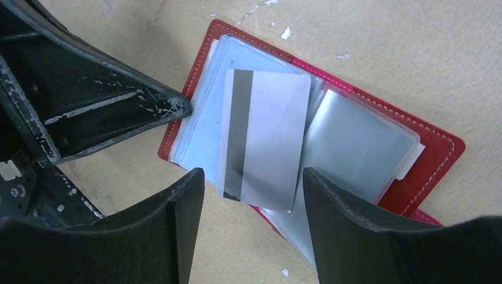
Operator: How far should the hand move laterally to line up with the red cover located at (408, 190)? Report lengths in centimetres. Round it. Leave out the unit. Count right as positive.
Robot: 9
